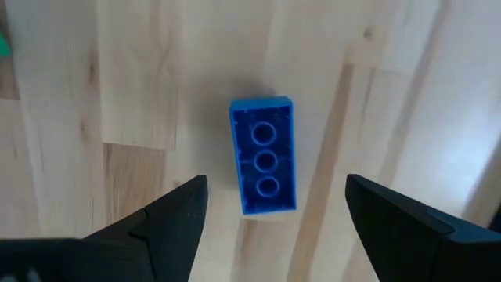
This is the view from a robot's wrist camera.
Prompt: What's the distance between the gripper's fingertips and the blue block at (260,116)?
Response: ~4.0 centimetres

